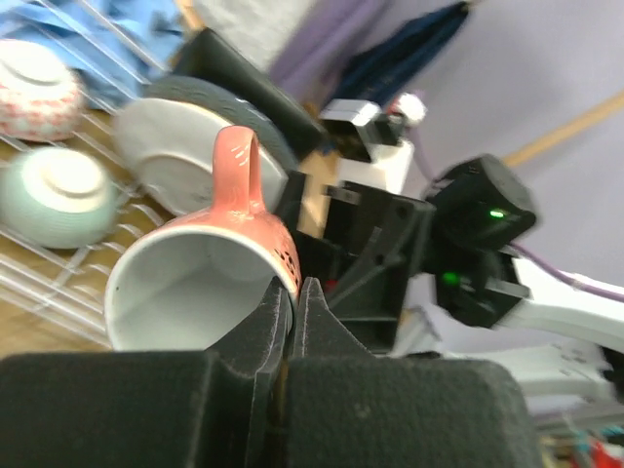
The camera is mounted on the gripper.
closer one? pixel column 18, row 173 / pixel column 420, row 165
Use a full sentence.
Comparing pixel column 18, row 173 with pixel column 420, row 165, the nearer to the camera is pixel column 18, row 173.

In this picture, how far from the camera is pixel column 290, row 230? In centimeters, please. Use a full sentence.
Measured from the camera, pixel column 290, row 230 is 31.1 cm away.

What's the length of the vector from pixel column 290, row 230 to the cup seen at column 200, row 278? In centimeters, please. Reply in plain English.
Straight-line distance, pixel column 290, row 230 to the cup seen at column 200, row 278: 14.5 cm.

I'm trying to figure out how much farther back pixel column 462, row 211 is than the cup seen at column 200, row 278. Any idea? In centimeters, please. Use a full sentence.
The depth of pixel column 462, row 211 exceeds that of the cup seen at column 200, row 278 by 11.8 cm.

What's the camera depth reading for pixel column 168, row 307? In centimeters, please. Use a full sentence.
From the look of it, pixel column 168, row 307 is 15.6 cm from the camera.

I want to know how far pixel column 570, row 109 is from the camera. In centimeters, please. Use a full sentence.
The camera is separated from pixel column 570, row 109 by 63.2 cm.

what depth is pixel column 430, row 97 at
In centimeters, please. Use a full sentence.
The camera sees pixel column 430, row 97 at a depth of 73.7 cm.

